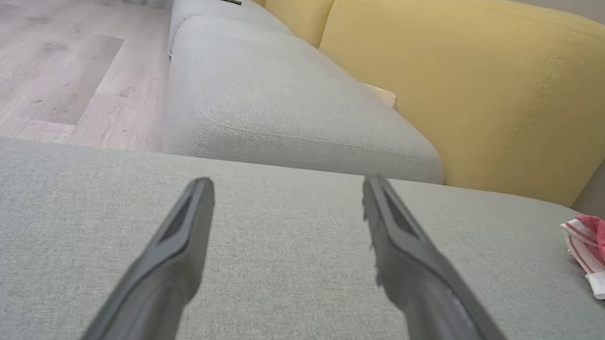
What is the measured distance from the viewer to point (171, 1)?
335.6 cm

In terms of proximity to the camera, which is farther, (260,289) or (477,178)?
(477,178)

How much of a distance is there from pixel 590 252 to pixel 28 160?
23.26 inches

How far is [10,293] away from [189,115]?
0.511m

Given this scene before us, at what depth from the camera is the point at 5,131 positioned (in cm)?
101.6

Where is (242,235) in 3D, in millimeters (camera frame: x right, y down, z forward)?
(-51, 56, 330)

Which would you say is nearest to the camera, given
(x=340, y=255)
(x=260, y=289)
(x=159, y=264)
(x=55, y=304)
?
(x=159, y=264)

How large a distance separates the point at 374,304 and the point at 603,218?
82.6 centimetres

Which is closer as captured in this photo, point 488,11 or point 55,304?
point 55,304

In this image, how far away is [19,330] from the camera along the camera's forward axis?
20.7 cm

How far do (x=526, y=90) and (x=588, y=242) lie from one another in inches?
16.20

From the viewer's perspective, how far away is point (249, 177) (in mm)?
443

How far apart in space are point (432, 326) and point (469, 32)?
3.162 feet

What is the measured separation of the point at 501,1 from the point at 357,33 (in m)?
0.552

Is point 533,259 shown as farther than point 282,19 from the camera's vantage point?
No

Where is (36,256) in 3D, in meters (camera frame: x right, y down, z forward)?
(-0.180, 0.059, 0.252)

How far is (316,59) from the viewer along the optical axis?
4.109ft

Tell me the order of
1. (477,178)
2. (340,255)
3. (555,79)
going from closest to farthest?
(340,255)
(555,79)
(477,178)

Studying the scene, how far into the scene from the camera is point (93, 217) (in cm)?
30.1

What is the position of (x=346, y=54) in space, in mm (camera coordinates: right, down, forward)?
(165, -436, 1447)

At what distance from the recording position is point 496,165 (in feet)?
2.647

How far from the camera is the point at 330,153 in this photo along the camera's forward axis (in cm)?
72.0

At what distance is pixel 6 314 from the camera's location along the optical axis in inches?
8.37
